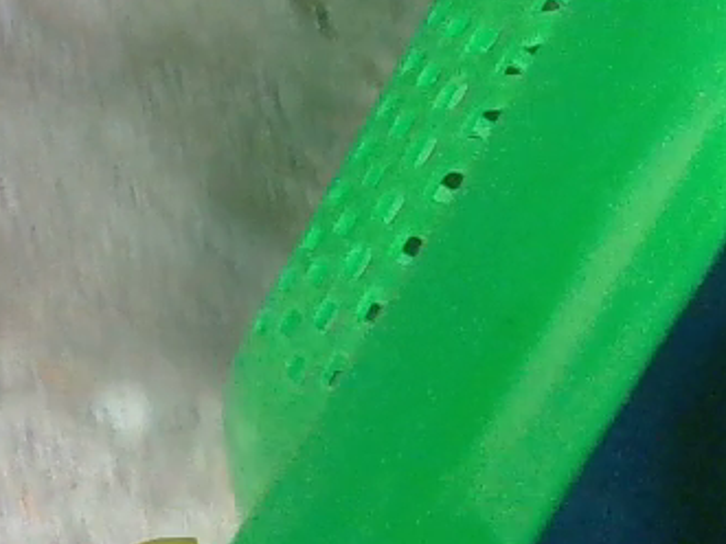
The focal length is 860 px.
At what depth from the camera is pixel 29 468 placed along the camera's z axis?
0.151 meters

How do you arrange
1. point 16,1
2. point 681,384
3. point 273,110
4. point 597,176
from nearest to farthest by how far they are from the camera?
point 597,176 < point 16,1 < point 273,110 < point 681,384

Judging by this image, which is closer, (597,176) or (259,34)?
(597,176)

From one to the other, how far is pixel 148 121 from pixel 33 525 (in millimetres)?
77

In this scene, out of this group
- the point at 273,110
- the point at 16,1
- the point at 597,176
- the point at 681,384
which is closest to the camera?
the point at 597,176

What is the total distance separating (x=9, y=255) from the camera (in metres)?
0.142

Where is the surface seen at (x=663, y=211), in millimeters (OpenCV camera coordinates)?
(16, -3, 49)

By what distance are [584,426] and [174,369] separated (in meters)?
0.118

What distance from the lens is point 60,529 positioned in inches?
6.13

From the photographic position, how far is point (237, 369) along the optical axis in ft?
0.516

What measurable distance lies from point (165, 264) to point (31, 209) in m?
0.026

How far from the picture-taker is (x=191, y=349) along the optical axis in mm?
159

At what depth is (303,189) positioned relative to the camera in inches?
6.34

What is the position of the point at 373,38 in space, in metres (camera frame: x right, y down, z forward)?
(0.002, -0.043, 0.160)

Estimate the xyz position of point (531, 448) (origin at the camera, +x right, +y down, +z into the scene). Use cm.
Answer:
(0.9, 1.0, 5.0)

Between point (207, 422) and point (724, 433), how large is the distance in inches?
4.01

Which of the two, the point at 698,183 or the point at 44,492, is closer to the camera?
the point at 698,183

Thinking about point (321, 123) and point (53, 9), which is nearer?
point (53, 9)

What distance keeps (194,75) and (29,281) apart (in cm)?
4.6

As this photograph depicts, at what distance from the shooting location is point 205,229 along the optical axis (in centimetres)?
15.5

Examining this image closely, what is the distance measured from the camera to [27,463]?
15.1cm

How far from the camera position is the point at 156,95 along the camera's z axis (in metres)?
0.146
